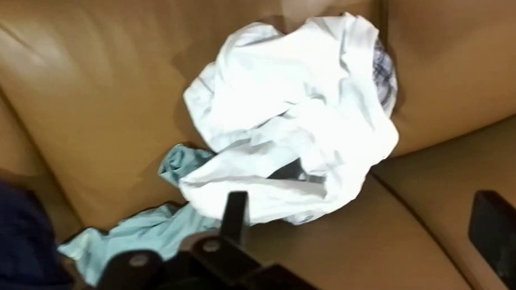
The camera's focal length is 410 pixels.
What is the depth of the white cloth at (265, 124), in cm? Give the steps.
Actual span ≈ 26.4 cm
Endpoints: (199, 131), (384, 112)
Apparent span = √((384 - 199)² + (131 - 112)²) = 186 px
Distance from the camera = focal length · actual span / apparent span = 410 · 26.4 / 186 = 58.2 cm
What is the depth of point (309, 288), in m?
0.091
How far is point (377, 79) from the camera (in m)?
0.654
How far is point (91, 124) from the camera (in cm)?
58.3
